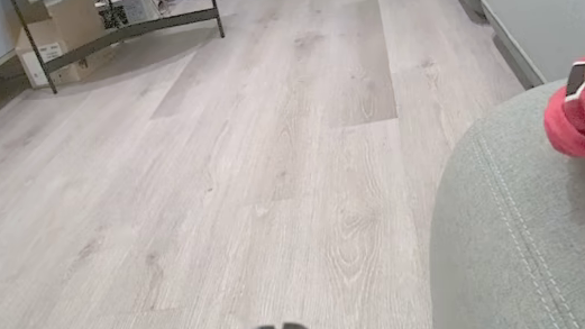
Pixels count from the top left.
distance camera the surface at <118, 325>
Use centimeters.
88.8 centimeters
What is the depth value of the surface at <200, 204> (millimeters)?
1188 millimeters
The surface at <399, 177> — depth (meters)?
1.100 meters
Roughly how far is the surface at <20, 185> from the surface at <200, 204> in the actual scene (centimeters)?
64.4 centimeters
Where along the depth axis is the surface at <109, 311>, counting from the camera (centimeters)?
92.4 centimeters
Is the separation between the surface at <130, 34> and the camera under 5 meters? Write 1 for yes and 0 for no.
1
